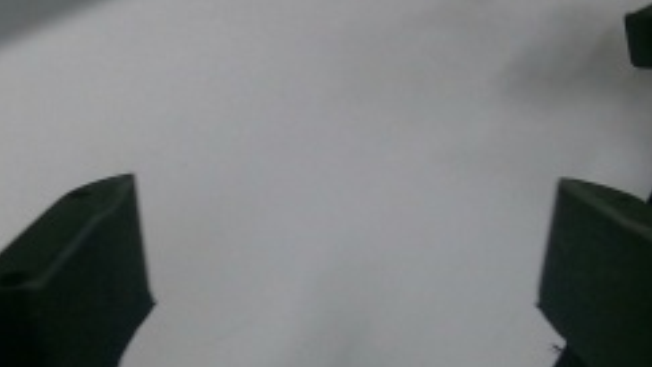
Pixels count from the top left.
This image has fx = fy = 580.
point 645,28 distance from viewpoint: 19 centimetres
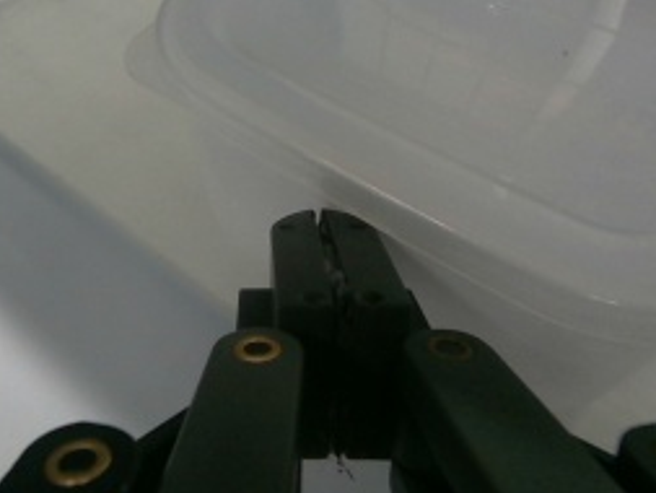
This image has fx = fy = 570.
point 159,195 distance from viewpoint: 17 centimetres
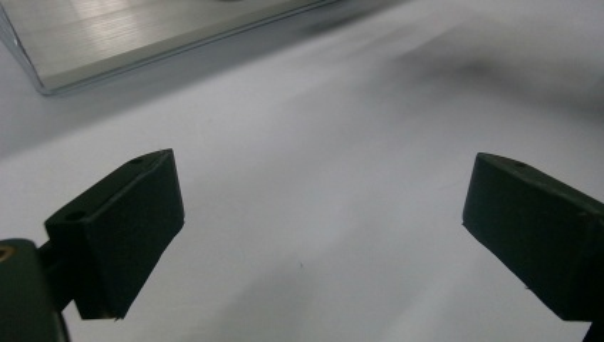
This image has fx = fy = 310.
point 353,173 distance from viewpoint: 18 centimetres
